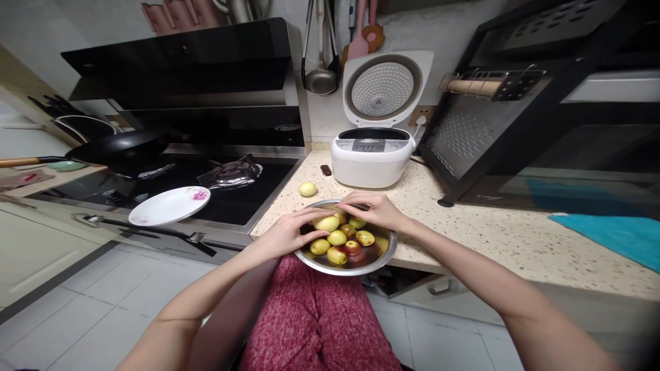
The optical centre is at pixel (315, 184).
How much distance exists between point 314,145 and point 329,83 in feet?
1.035

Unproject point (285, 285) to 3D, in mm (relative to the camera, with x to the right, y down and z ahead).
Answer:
(-82, 364, 441)

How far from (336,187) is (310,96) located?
47.3 centimetres

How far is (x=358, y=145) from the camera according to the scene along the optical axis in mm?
402

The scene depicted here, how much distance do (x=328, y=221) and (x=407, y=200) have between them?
0.273m

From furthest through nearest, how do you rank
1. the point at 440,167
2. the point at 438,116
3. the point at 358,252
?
the point at 438,116 > the point at 440,167 > the point at 358,252

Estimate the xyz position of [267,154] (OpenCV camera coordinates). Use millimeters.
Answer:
(-272, -224, 915)

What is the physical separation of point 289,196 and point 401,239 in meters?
0.323

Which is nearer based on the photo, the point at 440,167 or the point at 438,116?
the point at 440,167

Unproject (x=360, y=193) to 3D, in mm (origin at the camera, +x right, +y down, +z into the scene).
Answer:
(88, 23, 315)

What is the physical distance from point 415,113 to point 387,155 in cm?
38.1

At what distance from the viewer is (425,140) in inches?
25.02

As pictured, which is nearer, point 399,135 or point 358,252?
point 358,252

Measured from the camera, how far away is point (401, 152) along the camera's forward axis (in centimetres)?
38.2

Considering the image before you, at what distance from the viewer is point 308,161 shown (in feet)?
2.293

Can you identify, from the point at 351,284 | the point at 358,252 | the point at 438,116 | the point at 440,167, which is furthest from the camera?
the point at 438,116

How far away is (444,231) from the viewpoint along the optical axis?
358 millimetres

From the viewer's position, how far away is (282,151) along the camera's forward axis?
885 millimetres

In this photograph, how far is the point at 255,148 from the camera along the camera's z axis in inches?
36.57

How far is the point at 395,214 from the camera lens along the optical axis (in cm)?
28.5

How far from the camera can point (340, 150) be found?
0.421 m

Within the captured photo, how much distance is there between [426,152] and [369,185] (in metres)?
0.331
